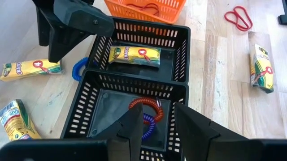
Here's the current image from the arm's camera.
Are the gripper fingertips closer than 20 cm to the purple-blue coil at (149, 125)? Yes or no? yes
